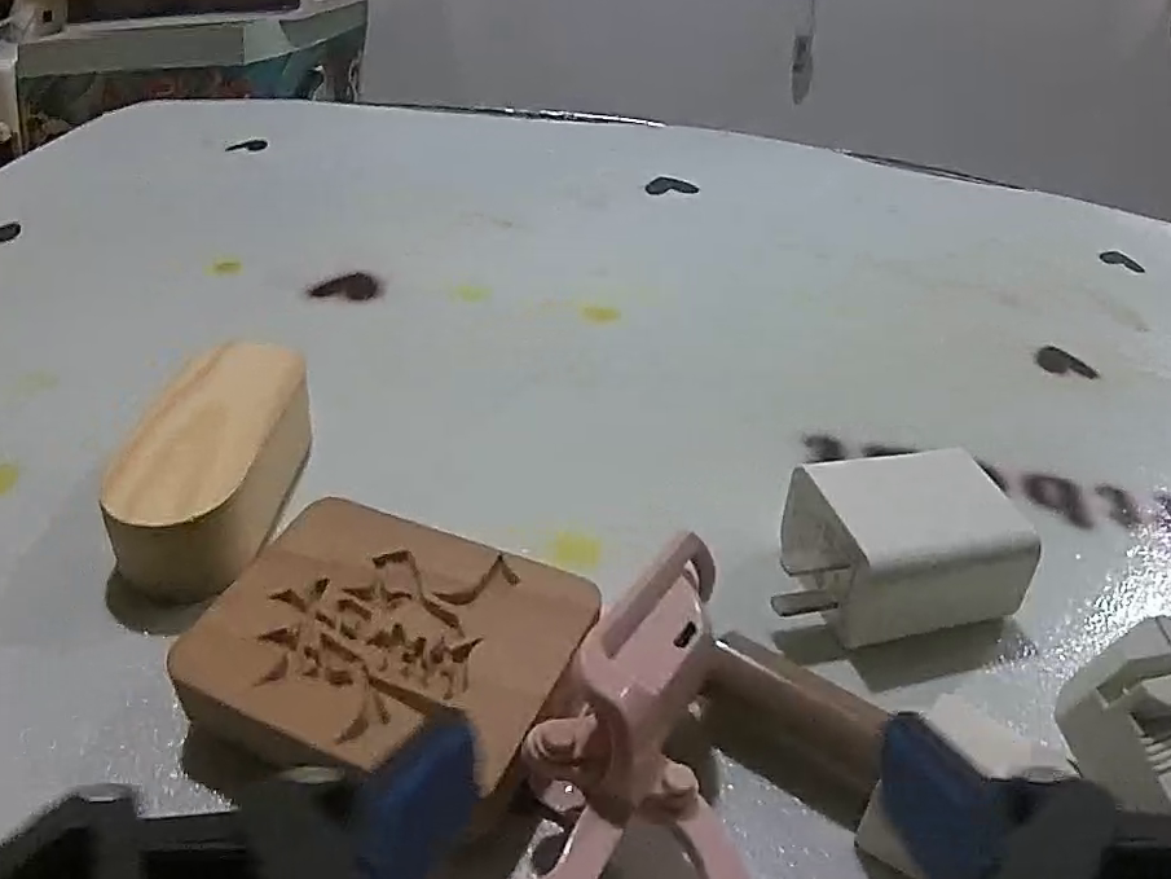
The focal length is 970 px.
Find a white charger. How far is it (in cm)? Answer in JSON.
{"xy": [892, 545], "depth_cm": 21.6}
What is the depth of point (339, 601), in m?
0.19
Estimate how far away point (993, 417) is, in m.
0.33
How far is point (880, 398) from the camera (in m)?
0.33
